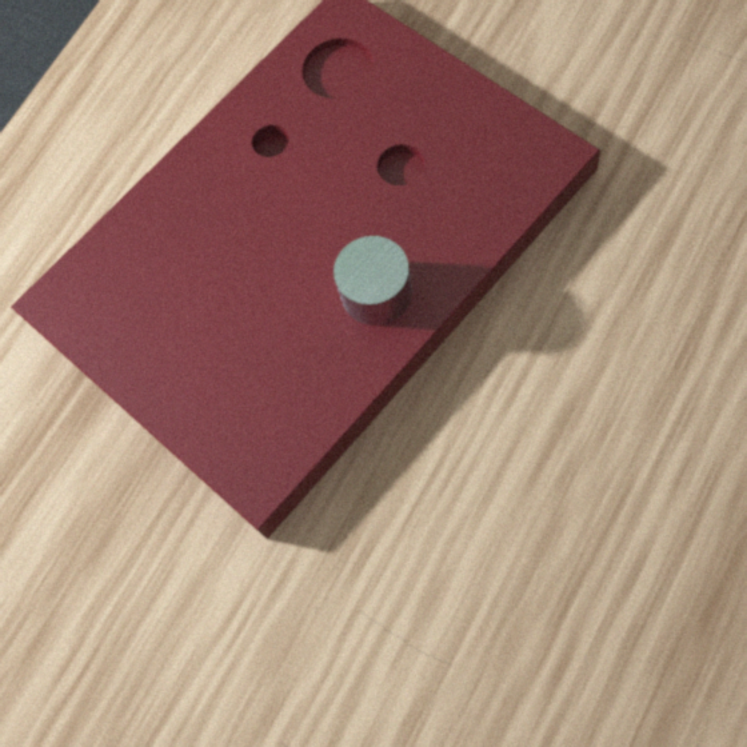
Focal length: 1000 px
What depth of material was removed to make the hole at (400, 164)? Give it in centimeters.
0.4
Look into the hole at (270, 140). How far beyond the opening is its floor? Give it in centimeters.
0.5
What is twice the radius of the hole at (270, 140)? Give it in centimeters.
1.1
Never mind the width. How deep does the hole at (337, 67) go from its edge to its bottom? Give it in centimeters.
0.3
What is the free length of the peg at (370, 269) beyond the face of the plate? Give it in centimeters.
1.4
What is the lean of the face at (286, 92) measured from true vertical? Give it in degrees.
90
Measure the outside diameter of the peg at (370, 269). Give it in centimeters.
1.9
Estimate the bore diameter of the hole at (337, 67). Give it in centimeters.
2.1
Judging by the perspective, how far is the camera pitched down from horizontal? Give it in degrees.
69
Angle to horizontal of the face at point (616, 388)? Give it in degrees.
0
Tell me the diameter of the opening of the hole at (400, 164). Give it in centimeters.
1.3
